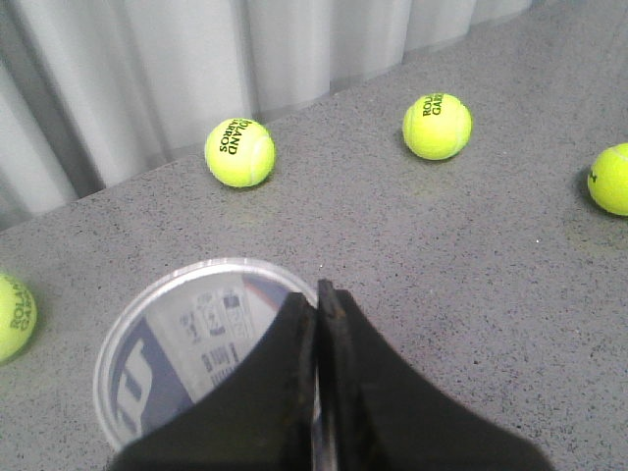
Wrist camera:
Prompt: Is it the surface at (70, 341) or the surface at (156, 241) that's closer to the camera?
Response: The closer one is the surface at (70, 341).

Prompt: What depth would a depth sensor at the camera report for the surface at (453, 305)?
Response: 39.9 cm.

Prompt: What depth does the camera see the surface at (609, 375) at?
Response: About 35.8 cm.

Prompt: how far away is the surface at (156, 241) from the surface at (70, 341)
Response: That's roughly 11.0 cm.

